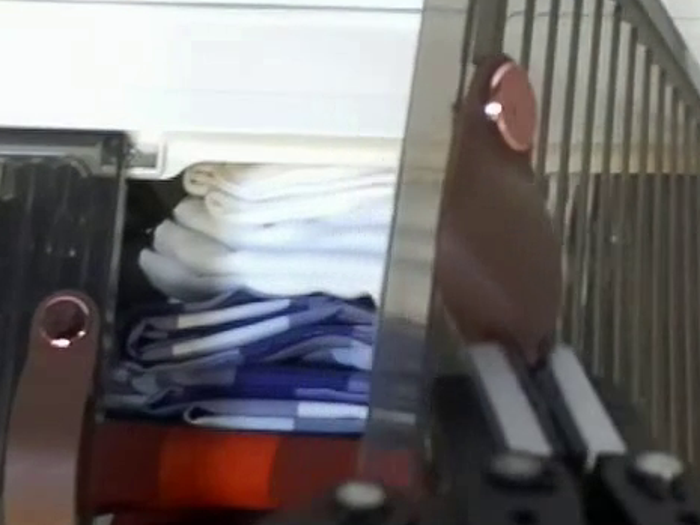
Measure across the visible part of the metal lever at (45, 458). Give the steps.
Real size ≈ 2.1 cm
Opposite edges: (3, 454), (81, 462)
Size in pixels = √((81 - 3)² + (462 - 454)²) = 78 px
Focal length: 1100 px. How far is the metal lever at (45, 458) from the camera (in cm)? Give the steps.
Distance from the camera = focal length · real size / size in pixels = 1100 · 2.1 / 78 = 29.6 cm
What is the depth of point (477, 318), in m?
0.165
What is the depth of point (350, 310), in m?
0.381
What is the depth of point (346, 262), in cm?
38.2
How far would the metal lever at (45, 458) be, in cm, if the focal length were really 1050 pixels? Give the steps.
Distance from the camera = focal length · real size / size in pixels = 1050 · 2.1 / 78 = 28.3 cm
